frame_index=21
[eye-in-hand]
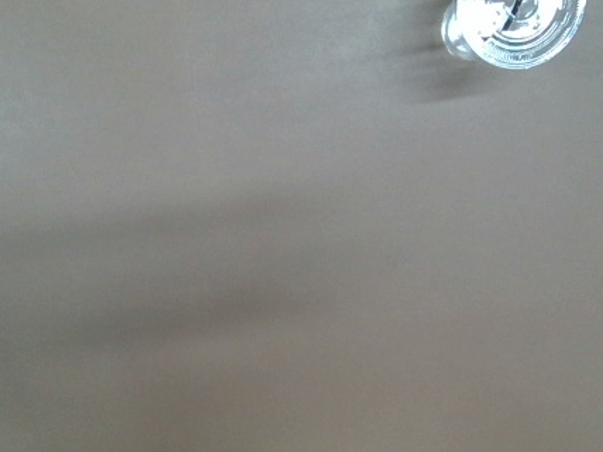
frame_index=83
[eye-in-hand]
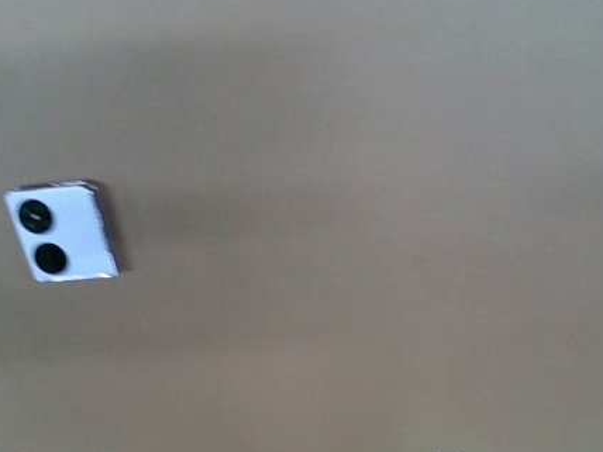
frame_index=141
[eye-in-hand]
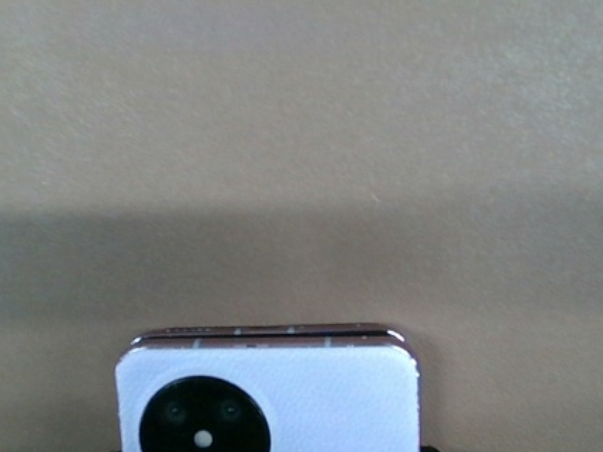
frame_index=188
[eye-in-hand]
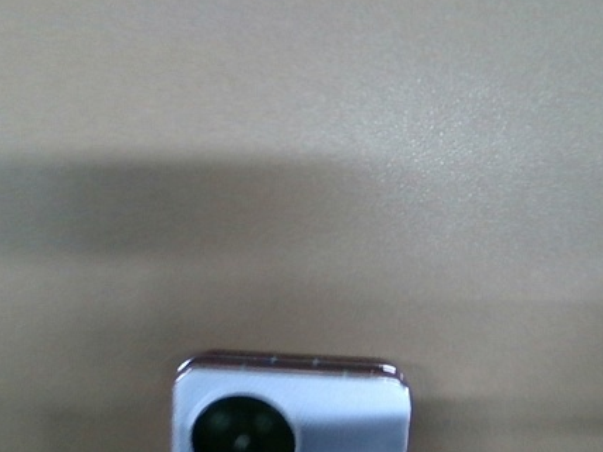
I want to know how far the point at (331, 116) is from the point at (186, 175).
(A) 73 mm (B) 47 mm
(B)
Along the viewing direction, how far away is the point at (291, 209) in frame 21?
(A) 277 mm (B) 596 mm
(B)
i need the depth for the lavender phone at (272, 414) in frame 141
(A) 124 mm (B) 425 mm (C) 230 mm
(A)
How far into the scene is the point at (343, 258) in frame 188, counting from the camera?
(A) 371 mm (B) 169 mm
(B)
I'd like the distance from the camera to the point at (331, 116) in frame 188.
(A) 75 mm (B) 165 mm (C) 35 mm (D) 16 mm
(B)
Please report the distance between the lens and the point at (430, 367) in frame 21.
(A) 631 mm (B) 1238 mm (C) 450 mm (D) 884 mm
(A)
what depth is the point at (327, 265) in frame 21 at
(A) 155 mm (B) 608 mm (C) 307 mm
(B)
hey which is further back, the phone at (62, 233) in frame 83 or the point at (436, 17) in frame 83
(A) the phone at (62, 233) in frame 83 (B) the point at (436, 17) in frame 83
(A)
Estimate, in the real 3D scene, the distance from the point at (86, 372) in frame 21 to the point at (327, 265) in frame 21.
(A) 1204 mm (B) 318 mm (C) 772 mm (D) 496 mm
(B)
